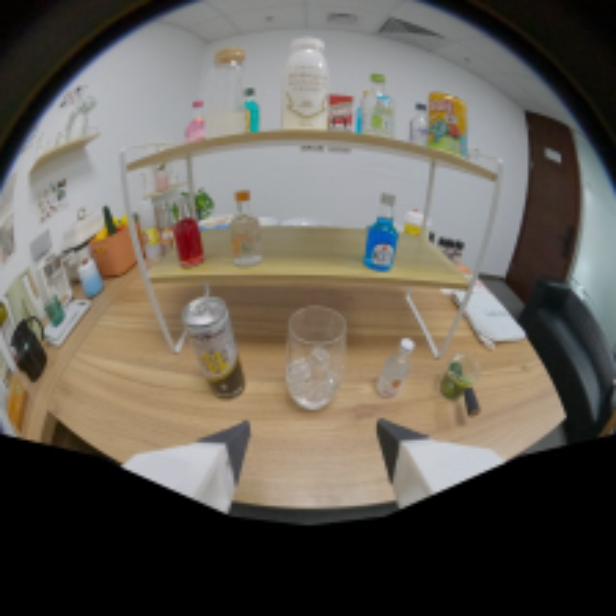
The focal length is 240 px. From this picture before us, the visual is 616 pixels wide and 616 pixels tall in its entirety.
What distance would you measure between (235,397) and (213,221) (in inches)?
22.47

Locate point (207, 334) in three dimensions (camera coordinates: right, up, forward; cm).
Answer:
(-10.8, -2.6, 24.1)

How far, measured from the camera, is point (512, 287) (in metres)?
2.089

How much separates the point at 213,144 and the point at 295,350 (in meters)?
0.237

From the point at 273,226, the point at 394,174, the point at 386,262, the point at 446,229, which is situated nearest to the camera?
the point at 386,262

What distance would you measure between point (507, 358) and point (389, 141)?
483mm

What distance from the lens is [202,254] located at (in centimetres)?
31.1

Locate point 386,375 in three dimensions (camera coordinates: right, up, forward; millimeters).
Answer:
(107, -90, 308)

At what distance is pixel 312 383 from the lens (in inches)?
10.33

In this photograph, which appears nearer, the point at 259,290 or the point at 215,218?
the point at 259,290

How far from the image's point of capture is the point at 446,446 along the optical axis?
76 mm

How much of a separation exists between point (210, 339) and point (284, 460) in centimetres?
17.1

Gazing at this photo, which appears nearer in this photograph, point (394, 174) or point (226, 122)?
point (226, 122)

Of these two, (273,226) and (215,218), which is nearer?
(273,226)

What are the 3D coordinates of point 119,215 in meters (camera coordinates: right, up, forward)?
(-1.020, 0.509, 0.912)

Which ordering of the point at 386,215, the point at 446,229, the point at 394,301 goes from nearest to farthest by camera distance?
the point at 386,215 < the point at 394,301 < the point at 446,229

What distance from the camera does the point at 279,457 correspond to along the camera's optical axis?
25.4 centimetres

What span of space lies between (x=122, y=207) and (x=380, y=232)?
1.362m

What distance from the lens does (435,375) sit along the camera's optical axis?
358 millimetres

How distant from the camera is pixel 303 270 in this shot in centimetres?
29.7

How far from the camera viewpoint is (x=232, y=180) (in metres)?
1.787

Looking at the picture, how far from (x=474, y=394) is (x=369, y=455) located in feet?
0.572

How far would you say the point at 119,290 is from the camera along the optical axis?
55.4cm
